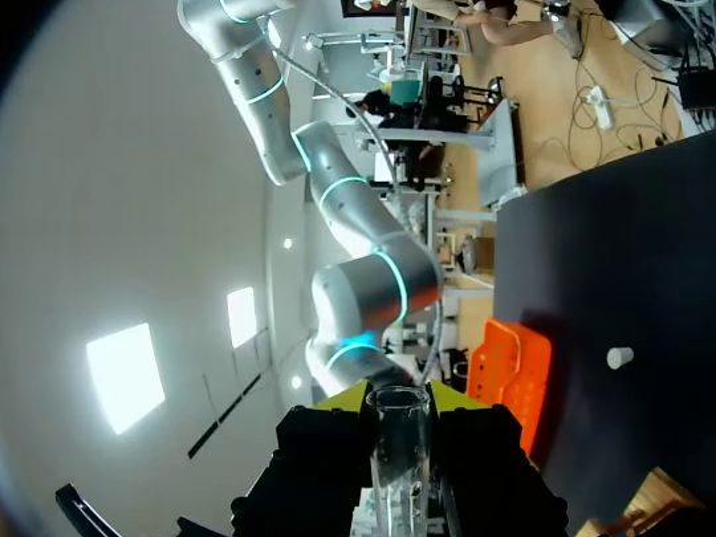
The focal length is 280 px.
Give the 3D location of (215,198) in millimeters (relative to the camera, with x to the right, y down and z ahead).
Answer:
(-1452, -704, 2526)

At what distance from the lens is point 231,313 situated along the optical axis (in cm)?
279.0

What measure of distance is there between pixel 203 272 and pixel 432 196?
2096mm

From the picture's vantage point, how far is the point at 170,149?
67.98 inches

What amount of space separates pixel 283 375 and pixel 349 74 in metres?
5.562

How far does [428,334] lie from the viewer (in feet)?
12.548

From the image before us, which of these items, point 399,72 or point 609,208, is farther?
point 399,72

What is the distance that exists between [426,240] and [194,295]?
1.998m

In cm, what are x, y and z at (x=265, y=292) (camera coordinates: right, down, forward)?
(-129.2, 32.2, 378.5)

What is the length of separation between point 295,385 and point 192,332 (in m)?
2.755

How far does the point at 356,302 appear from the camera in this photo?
12.84 inches

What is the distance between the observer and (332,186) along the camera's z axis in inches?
18.79

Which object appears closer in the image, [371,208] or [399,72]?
[371,208]

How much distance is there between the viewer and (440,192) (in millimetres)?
4290

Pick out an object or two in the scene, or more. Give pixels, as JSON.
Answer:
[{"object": "tube", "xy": [398, 477]}]

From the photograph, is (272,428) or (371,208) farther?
(272,428)

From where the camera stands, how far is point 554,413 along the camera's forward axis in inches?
11.87

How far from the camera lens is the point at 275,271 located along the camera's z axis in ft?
12.985
